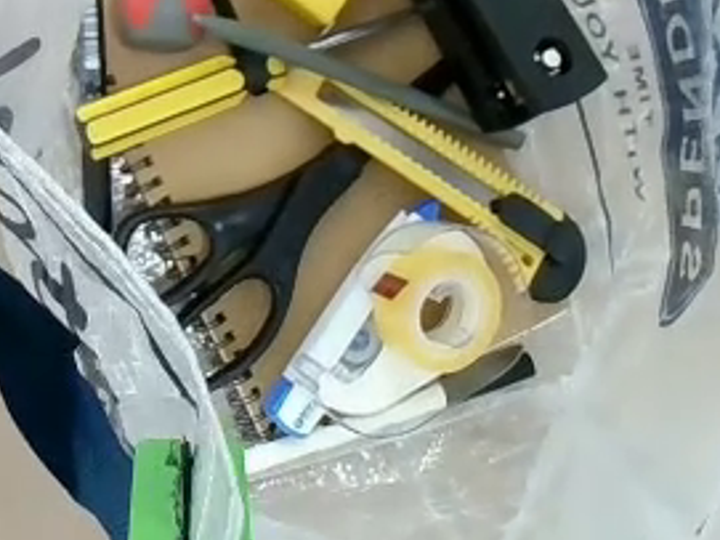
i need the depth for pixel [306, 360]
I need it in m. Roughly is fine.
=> 0.40 meters
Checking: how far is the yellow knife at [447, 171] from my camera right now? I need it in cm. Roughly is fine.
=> 41 centimeters
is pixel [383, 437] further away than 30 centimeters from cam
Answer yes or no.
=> yes
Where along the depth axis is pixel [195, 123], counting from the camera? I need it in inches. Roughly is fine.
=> 15 inches
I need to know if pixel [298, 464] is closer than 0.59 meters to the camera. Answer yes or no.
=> yes
